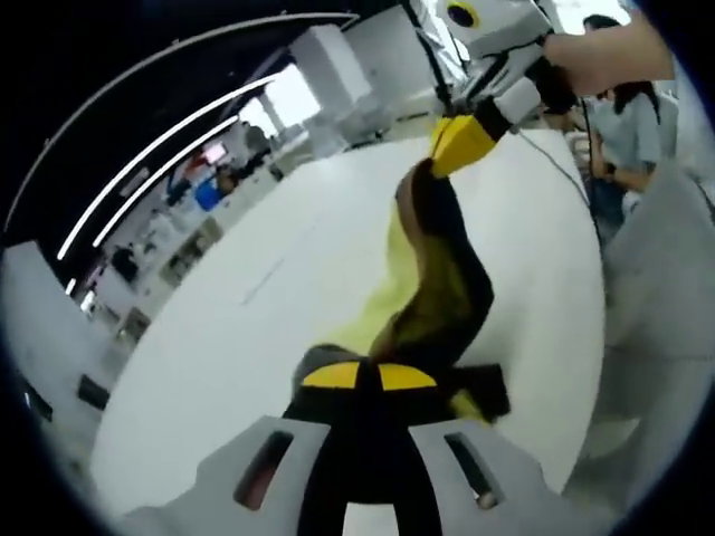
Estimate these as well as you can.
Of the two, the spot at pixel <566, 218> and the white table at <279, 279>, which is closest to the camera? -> The spot at pixel <566, 218>
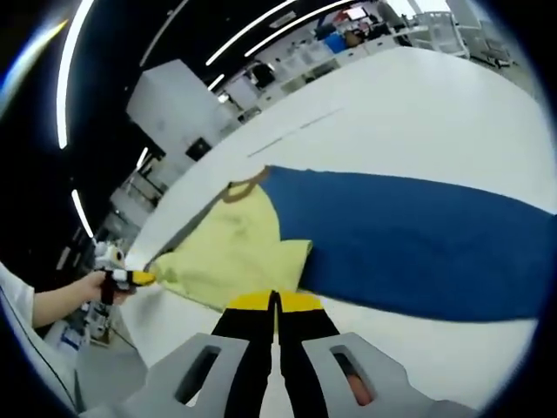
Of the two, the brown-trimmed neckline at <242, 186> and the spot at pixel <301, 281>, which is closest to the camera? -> The spot at pixel <301, 281>
